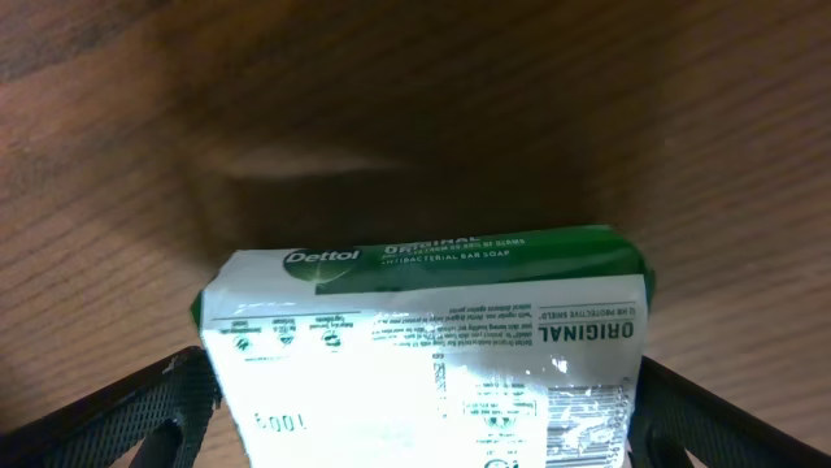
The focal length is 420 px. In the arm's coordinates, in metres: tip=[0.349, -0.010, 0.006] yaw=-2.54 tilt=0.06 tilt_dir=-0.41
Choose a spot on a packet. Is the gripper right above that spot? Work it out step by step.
Packet: at (436, 352)
Spot straight below the gripper: (410, 386)
Gap right in the image: about 0.005 m
Gap up in the image: about 0.016 m
Image right, in the arm's axes = (cos(yaw), sin(yaw)) = (cos(-2.54), sin(-2.54)) = (-0.824, -0.566)
Image up, in the arm's axes = (-sin(yaw), cos(yaw)) = (0.566, -0.824)
Move = gap right * image right + gap up * image up = 0.005 * (-0.824, -0.566) + 0.016 * (0.566, -0.824) = (0.005, -0.016) m
Target = tip + move = (0.349, -0.010) + (0.005, -0.016) = (0.354, -0.026) m
Length of the move = sqrt(0.005^2 + (-0.016)^2) = 0.017 m
Lined up (within 0.02 m)? 0.017 < 0.02, so yes
